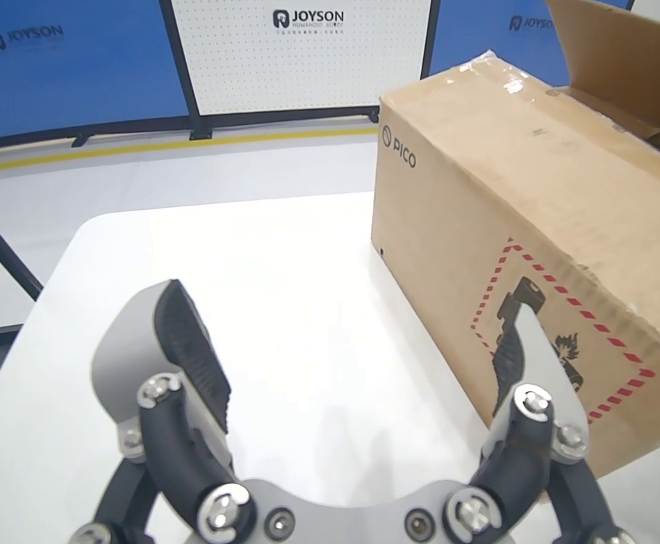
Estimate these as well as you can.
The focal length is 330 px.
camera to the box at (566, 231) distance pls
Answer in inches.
about 6.3in
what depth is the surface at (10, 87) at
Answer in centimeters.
about 183.1cm
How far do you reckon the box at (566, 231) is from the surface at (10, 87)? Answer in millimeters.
about 2703mm
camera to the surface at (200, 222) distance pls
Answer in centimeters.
about 44.9cm
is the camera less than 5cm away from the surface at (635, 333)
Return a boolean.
false
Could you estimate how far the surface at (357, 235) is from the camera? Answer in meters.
about 0.423m
